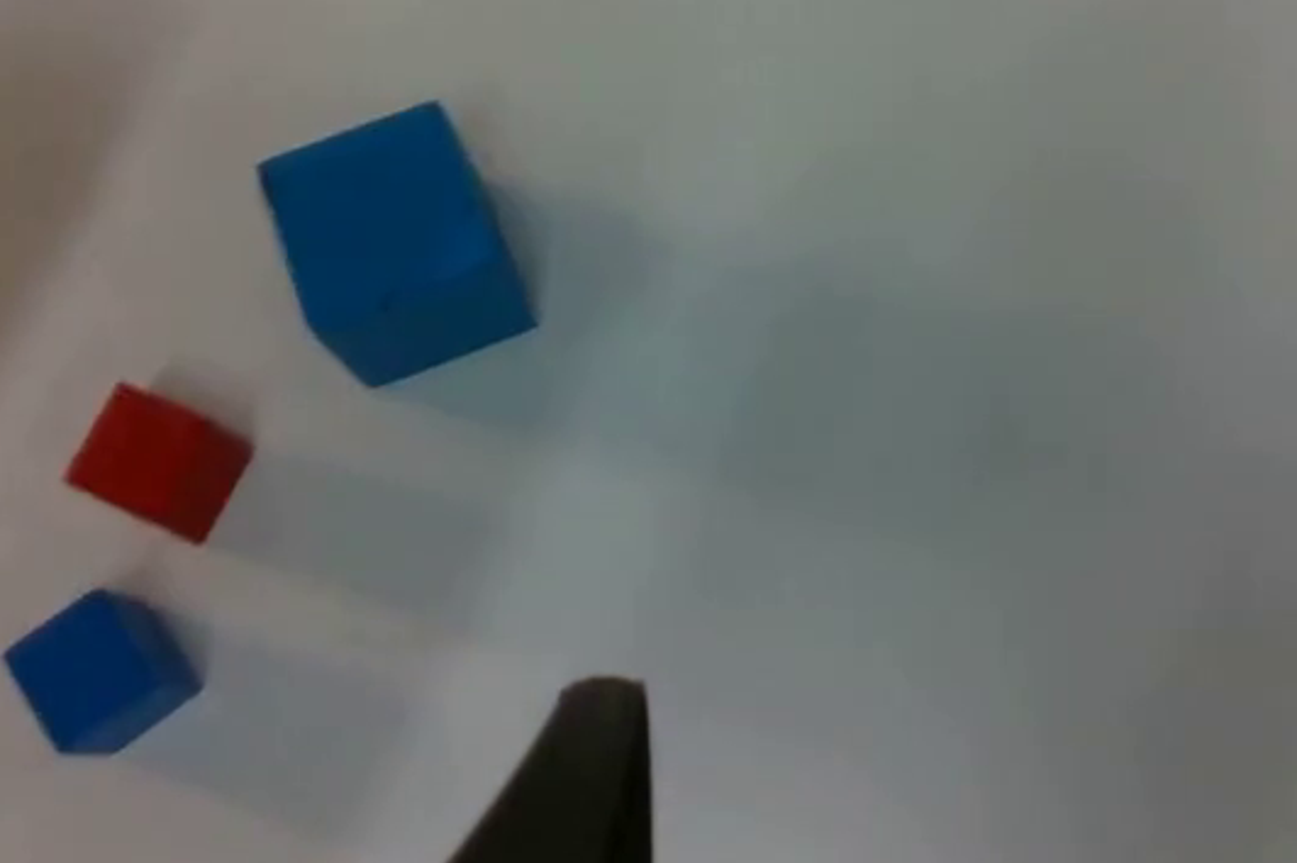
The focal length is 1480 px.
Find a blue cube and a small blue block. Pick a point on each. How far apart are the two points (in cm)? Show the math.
Blue cube: at (393, 240), depth ≈ 36.7 cm
Small blue block: at (96, 671), depth ≈ 36.2 cm
Gap in the image plane ≈ 12.6 cm
Depth gap = 36.7 - 36.2 = 0.5 cm
Distance = √(gap in the image plane² + depth gap²) = √(12.6² + 0.5²) = 12.6 cm
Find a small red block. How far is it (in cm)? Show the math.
Pixel: (159, 464)
Edge pixels: (93, 427), (230, 495)
Span in pixels = √((230 - 93)² + (495 - 427)²) = 153 px
True span ≈ 3.9 cm
Depth = focal length × true span / span in pixels = 1480 × 3.9 / 153 = 37.7 cm
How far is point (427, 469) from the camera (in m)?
0.400
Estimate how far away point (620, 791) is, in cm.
9.3
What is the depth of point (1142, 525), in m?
0.384
